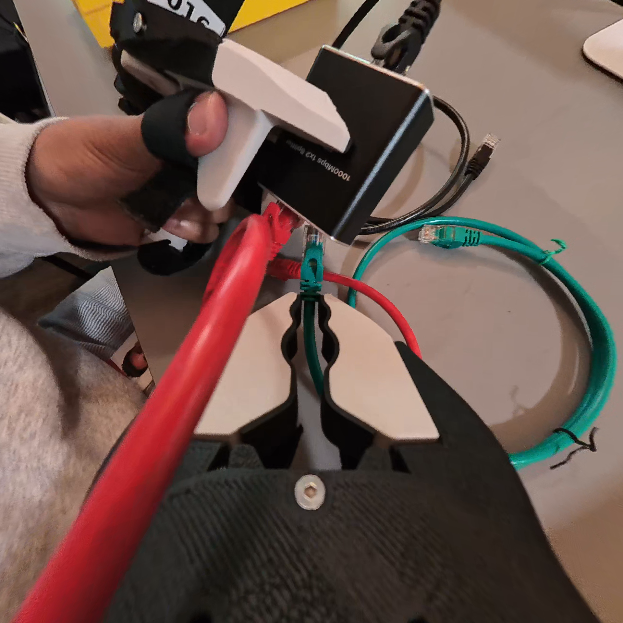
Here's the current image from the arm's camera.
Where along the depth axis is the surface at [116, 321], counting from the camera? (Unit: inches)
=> 11.0 in
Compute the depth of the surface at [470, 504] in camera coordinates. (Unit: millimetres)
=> 52 mm
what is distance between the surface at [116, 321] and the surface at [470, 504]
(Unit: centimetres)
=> 33.1 cm
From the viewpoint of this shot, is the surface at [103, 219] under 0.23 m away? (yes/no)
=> yes
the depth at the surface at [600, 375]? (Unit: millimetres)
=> 152 mm
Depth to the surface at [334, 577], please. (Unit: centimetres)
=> 4.1 cm
